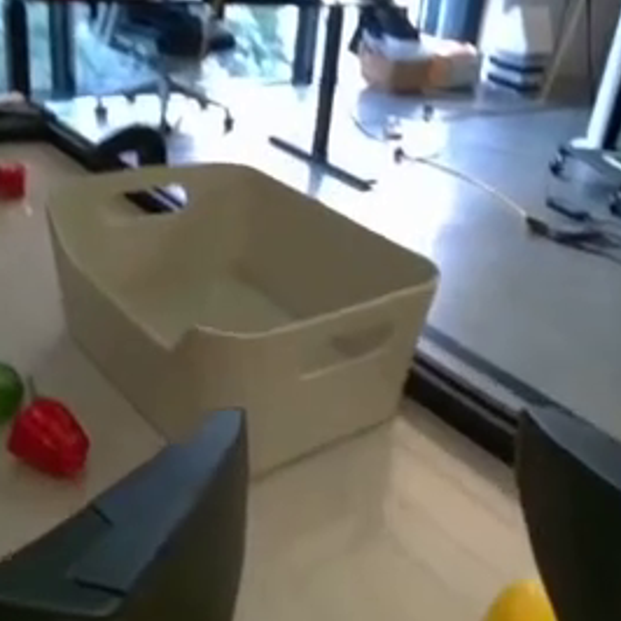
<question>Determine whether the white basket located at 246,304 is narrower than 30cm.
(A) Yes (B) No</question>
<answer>A</answer>
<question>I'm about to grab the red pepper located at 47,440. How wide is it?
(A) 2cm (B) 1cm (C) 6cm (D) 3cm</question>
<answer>D</answer>
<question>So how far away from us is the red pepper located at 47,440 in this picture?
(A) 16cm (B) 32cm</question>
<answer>B</answer>
